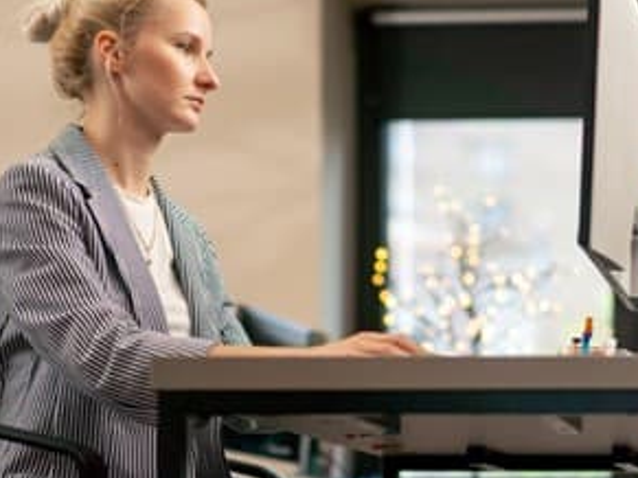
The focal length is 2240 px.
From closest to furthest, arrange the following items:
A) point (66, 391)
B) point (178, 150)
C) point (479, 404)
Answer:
point (479, 404)
point (66, 391)
point (178, 150)

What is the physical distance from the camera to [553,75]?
699 cm

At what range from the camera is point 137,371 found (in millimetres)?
2347

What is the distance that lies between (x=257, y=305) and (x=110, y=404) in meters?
4.12

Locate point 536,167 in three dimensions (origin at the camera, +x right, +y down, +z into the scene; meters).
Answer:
(0.68, -0.22, 7.00)

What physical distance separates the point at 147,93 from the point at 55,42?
6.8 inches

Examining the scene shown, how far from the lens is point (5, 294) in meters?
2.60

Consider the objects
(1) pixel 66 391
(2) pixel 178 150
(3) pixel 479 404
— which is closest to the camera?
(3) pixel 479 404

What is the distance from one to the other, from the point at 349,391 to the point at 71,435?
632 millimetres

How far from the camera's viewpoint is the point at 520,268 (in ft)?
22.7

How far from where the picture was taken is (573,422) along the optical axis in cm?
232

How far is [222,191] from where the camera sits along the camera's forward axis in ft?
21.4

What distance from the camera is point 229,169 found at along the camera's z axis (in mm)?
6525

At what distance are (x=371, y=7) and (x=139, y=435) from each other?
4562 millimetres

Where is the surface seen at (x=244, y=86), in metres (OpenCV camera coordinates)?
(-0.22, -0.44, 6.55)

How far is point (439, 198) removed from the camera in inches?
277

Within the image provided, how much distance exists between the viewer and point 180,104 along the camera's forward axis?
2894mm

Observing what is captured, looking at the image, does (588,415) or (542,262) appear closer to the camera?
(588,415)

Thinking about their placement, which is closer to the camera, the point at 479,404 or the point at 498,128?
the point at 479,404

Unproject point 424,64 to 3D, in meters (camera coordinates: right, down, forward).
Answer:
(0.33, -0.55, 7.03)

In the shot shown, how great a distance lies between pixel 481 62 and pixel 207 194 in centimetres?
107

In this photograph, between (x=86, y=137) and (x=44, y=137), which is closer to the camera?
(x=86, y=137)

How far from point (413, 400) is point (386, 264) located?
4910mm
